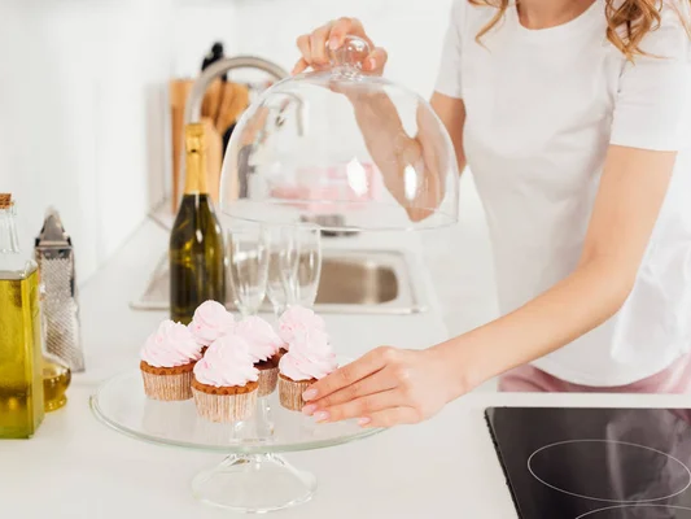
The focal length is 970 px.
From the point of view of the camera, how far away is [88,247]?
6.09ft

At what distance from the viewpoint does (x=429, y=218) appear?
104 cm

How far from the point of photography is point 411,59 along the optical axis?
3.70 metres

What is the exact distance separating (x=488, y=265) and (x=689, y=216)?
1.73 meters

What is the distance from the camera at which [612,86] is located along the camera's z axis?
135 centimetres

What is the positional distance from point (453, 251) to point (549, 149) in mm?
1853

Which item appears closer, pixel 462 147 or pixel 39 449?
pixel 39 449

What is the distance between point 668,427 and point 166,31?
2072 millimetres

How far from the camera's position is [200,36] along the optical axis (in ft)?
11.7

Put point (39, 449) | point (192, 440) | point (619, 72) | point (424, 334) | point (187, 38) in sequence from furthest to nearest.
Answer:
point (187, 38) → point (424, 334) → point (619, 72) → point (39, 449) → point (192, 440)

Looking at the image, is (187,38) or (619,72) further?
(187,38)

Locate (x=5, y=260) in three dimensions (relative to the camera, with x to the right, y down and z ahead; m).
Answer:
(-0.37, 0.00, 1.06)

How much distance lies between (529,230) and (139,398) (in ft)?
2.33

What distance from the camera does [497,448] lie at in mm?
1098

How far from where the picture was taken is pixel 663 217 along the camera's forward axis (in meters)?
1.45

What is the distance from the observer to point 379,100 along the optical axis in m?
1.06

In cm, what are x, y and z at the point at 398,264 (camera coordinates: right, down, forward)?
(12, 1, 212)

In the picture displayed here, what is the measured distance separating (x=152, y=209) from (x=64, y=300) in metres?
1.31

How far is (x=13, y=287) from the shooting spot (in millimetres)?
1053

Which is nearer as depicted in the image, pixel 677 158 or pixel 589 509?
pixel 589 509

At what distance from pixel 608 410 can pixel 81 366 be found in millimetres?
705

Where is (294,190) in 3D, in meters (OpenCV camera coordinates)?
(-0.06, -0.08, 1.10)

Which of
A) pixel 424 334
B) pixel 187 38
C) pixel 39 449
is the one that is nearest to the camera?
pixel 39 449
